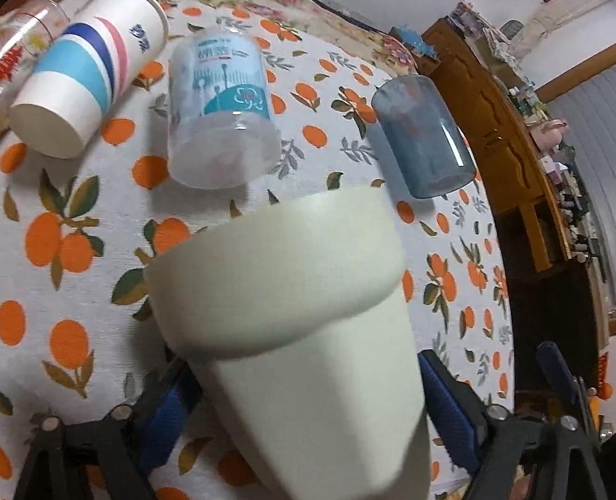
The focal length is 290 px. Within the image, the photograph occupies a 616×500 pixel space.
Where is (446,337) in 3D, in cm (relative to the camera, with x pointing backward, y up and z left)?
(-21.1, -7.1, -11.6)

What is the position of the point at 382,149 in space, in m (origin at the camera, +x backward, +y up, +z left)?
(-0.240, 0.091, -0.066)

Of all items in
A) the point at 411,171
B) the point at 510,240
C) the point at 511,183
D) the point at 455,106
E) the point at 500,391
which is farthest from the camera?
the point at 455,106

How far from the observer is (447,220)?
0.857 feet

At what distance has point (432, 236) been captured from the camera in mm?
238

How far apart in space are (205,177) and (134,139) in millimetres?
56

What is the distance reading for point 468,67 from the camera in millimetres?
1283

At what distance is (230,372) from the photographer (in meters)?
0.064

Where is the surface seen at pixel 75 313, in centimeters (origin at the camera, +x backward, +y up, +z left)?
(-9.5, -2.6, 10.6)

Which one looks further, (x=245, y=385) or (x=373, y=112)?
(x=373, y=112)

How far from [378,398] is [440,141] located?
0.196 metres

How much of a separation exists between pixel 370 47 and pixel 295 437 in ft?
4.217

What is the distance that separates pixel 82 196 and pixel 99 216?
17 millimetres

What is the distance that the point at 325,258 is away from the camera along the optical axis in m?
0.062

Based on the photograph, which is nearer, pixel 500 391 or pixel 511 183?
pixel 500 391

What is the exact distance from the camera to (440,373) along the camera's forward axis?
8.7 cm

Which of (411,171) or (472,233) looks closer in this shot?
(411,171)

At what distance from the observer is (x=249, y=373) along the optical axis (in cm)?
6.4

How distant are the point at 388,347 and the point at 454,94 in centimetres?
186.0

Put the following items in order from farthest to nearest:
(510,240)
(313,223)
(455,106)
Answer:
(455,106) > (510,240) > (313,223)

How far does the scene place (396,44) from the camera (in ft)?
3.438

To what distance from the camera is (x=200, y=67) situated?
0.109 metres
